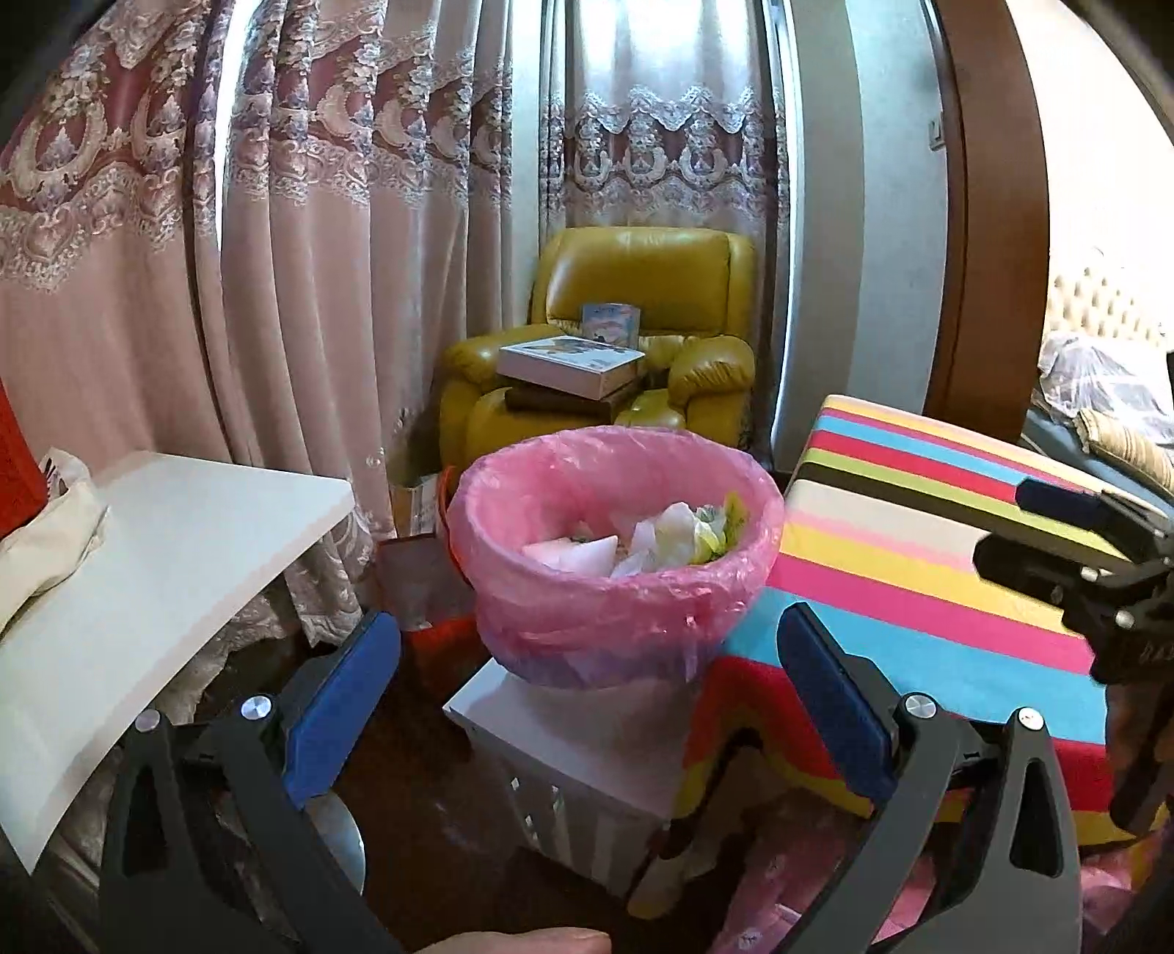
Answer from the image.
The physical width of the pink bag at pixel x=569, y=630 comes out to 8.3 inches.
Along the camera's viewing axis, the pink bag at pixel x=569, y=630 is 10.1 inches out.
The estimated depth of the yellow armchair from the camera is 58.1 inches.
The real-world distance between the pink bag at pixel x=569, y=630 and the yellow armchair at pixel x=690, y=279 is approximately 59.6 inches.
